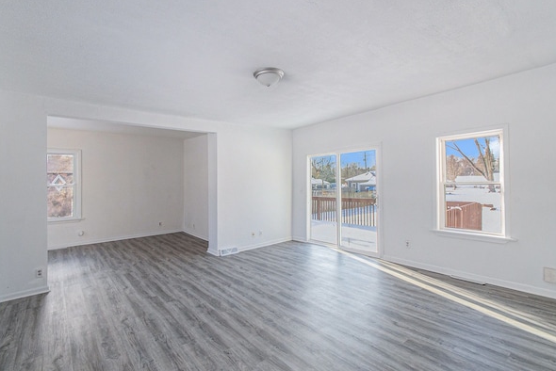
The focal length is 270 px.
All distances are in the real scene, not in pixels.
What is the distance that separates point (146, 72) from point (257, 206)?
3.57 m

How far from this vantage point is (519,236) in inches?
130

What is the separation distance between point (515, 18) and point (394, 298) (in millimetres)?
2888

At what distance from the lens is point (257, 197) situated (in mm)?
5936

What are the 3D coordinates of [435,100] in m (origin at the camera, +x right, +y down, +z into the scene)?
(2.31, -1.25, 3.97)

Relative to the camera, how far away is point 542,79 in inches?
122

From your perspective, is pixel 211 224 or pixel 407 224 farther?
pixel 211 224

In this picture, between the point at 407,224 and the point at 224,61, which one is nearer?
the point at 224,61

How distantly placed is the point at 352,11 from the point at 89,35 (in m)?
2.07

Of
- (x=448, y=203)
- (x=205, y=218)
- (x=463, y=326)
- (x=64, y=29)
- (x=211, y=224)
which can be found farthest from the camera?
(x=205, y=218)

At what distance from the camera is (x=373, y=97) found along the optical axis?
13.2 feet

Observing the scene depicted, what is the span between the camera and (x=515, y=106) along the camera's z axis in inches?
129

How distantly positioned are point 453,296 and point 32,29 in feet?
15.8

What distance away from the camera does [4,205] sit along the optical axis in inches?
132

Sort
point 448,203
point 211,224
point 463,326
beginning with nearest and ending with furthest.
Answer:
1. point 463,326
2. point 448,203
3. point 211,224

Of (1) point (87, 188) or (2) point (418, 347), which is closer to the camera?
(2) point (418, 347)

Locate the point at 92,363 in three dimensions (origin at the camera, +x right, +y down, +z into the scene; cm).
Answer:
(-144, 139, 215)

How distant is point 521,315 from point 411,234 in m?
1.70

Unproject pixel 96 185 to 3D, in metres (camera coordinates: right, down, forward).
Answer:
(-4.33, 0.00, 6.51)

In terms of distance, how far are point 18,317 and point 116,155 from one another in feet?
15.0

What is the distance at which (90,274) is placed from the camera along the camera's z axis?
14.0ft

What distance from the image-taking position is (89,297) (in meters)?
3.42

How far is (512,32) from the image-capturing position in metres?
2.29
